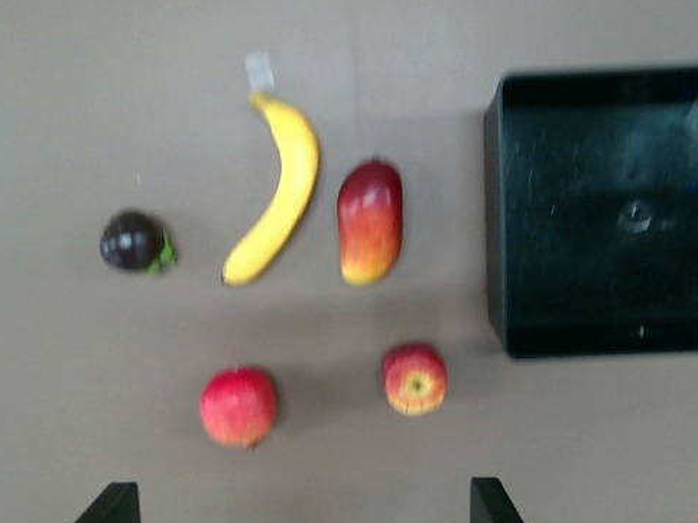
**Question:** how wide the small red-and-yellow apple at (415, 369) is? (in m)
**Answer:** Approx. 0.060 m

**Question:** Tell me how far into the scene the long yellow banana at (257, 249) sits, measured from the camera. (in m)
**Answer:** Approx. 0.549 m

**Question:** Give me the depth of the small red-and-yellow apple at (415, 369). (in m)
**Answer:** Approx. 0.540 m

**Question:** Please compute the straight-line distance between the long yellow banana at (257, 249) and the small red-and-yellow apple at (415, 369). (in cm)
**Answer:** Approx. 19.2 cm

